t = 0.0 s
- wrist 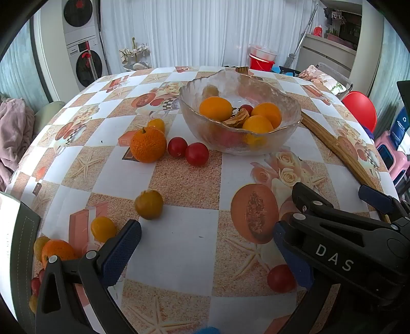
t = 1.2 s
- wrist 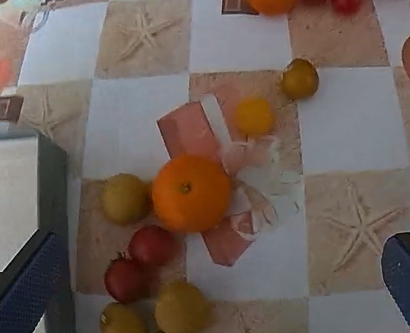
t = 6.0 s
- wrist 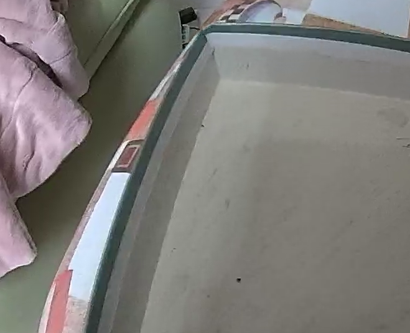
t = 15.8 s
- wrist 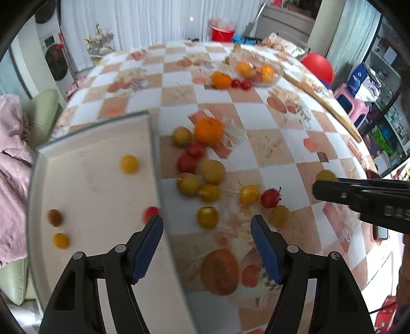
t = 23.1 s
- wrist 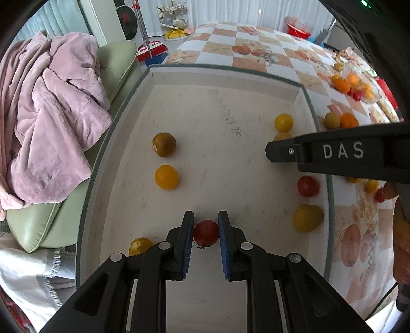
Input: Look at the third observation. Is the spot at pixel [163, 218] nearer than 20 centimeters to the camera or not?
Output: yes
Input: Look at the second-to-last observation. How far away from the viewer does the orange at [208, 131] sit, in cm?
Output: 18.8 centimeters
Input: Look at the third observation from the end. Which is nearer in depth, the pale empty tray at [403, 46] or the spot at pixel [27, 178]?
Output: the pale empty tray at [403, 46]
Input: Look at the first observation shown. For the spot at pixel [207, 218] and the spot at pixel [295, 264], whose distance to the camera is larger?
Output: the spot at pixel [207, 218]
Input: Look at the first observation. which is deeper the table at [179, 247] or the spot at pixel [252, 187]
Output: the spot at pixel [252, 187]
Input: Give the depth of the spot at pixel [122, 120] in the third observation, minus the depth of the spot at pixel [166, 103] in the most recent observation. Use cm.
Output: 53.5 centimeters
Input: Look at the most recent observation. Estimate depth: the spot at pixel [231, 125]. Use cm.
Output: 16.4 centimeters
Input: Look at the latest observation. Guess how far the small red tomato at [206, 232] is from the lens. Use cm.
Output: 10.9 centimeters
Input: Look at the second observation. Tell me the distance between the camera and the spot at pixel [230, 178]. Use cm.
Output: 20.9 centimeters
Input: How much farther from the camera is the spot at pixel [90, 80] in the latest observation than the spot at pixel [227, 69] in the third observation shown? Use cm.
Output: 8.5 centimeters
